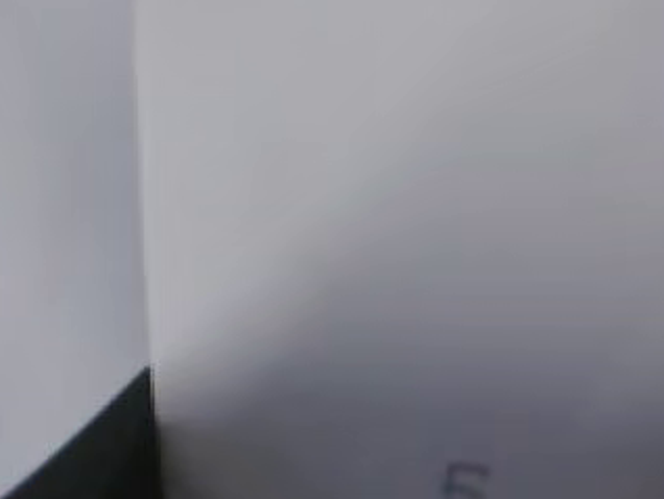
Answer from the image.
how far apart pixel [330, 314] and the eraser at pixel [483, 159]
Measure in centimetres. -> 2.1 centimetres.
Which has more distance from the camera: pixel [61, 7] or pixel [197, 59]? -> Pixel [61, 7].
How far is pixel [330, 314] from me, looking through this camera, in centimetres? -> 9.8 centimetres.
